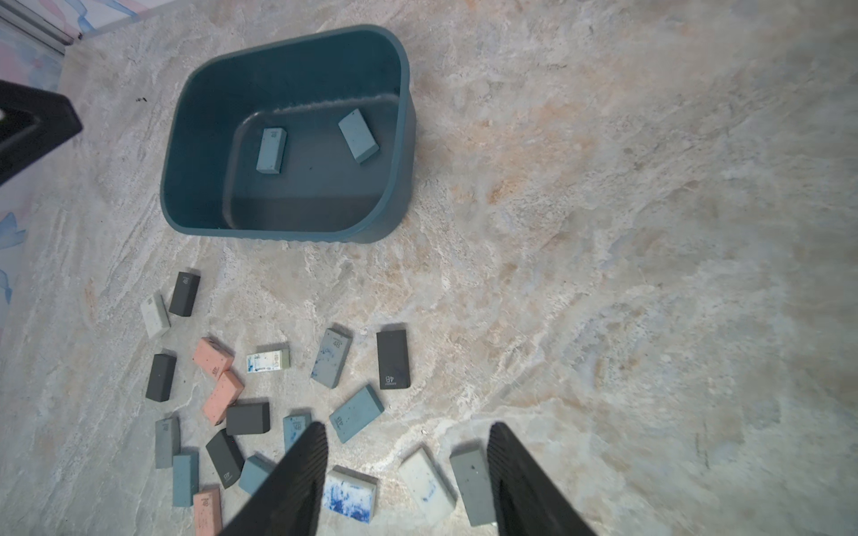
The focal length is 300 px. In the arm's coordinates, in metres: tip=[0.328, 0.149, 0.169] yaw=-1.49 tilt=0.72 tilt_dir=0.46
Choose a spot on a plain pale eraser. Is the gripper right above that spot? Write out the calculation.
Plain pale eraser: pixel (424, 484)
Going straight down, the gripper lands at: (471, 376)
Gap right in the image ≈ -0.038 m
Gap up in the image ≈ -0.076 m
Image right, in the arm's axes = (cos(yaw), sin(yaw)) = (cos(-1.49), sin(-1.49)) = (0.081, -0.997)
Image up, in the arm's axes = (-sin(yaw), cos(yaw)) = (0.997, 0.081)
Move = gap right · image right + gap up · image up = -0.038 · (0.081, -0.997) + (-0.076) · (0.997, 0.081) = (-0.079, 0.032) m
New position = tip + move = (0.328, 0.149) + (-0.079, 0.032) = (0.249, 0.181) m
Distance to move = √((-0.079)² + 0.032²) = 0.085 m
Lined up (within 0.02 m)? 0.085 ≥ 0.02, so no
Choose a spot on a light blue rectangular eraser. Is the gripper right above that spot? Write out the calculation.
Light blue rectangular eraser: pixel (272, 144)
Going straight down, the gripper lands at: (471, 376)
Gap right in the image ≈ -0.198 m
Gap up in the image ≈ 0.214 m
Image right, in the arm's axes = (cos(yaw), sin(yaw)) = (cos(-1.49), sin(-1.49)) = (0.081, -0.997)
Image up, in the arm's axes = (-sin(yaw), cos(yaw)) = (0.997, 0.081)
Move = gap right · image right + gap up · image up = -0.198 · (0.081, -0.997) + 0.214 · (0.997, 0.081) = (0.197, 0.215) m
New position = tip + move = (0.328, 0.149) + (0.197, 0.215) = (0.525, 0.364) m
Distance to move = √(0.197² + 0.215²) = 0.292 m
Lined up (within 0.02 m)? 0.292 ≥ 0.02, so no
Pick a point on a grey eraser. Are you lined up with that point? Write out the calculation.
Grey eraser: pixel (168, 436)
Going straight down, the gripper lands at: (471, 376)
Gap right in the image ≈ -0.314 m
Gap up in the image ≈ -0.070 m
Image right, in the arm's axes = (cos(yaw), sin(yaw)) = (cos(-1.49), sin(-1.49)) = (0.081, -0.997)
Image up, in the arm's axes = (-sin(yaw), cos(yaw)) = (0.997, 0.081)
Move = gap right · image right + gap up · image up = -0.314 · (0.081, -0.997) + (-0.070) · (0.997, 0.081) = (-0.095, 0.307) m
New position = tip + move = (0.328, 0.149) + (-0.095, 0.307) = (0.233, 0.456) m
Distance to move = √((-0.095)² + 0.307²) = 0.321 m
Lined up (within 0.02 m)? 0.321 ≥ 0.02, so no
